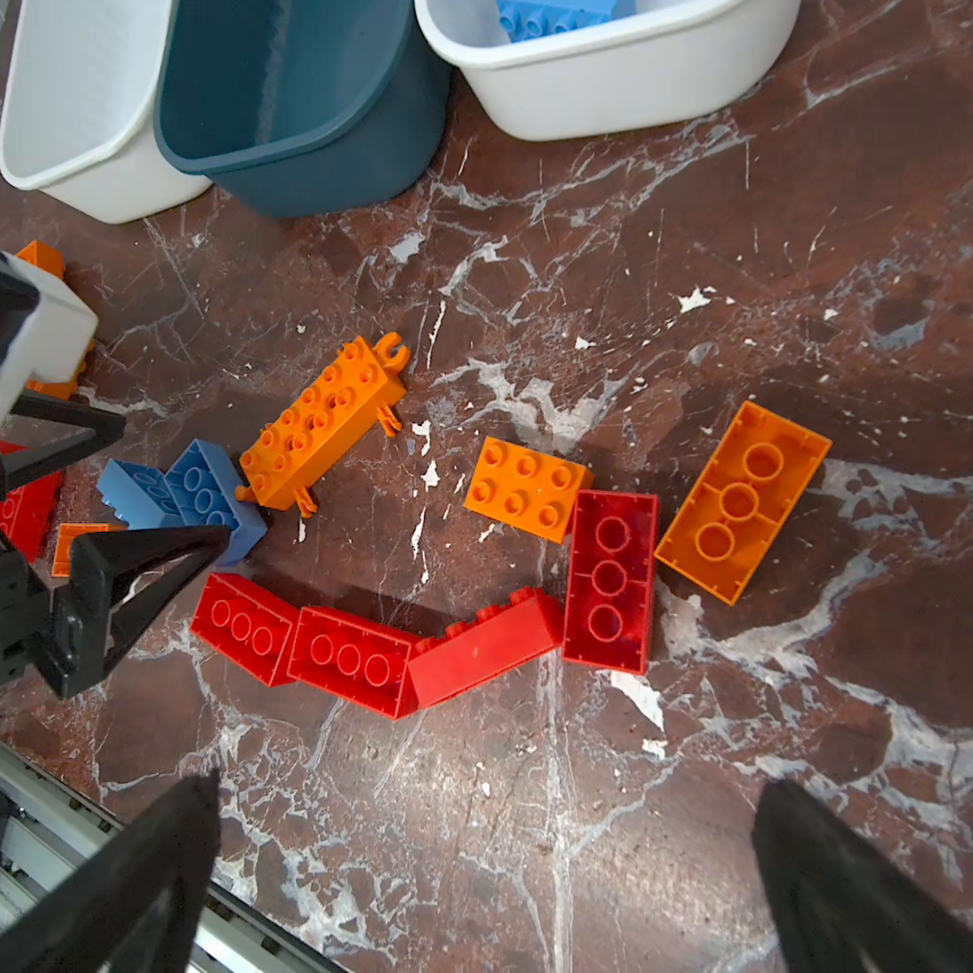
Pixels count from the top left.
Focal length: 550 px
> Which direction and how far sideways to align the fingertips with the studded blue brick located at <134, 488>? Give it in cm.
Probably 19.4 cm to the left.
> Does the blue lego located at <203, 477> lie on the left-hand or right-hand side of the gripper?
For the blue lego located at <203, 477>, it's left.
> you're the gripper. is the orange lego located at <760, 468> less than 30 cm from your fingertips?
Yep
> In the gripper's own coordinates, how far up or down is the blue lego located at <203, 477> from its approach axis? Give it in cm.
You'd move 4.7 cm down.
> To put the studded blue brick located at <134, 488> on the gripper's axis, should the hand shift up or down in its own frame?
Go down.
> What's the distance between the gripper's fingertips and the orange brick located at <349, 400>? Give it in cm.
My estimate: 21.4 cm.
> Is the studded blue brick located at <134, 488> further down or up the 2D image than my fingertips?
In the 2D image, the studded blue brick located at <134, 488> appears further up.
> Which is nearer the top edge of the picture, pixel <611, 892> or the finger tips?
The finger tips are closer to the top edge than pixel <611, 892>.
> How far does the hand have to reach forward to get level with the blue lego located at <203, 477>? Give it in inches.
Still 8.7 in.
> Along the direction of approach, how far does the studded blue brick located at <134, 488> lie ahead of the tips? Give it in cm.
That'd be 22.4 cm.
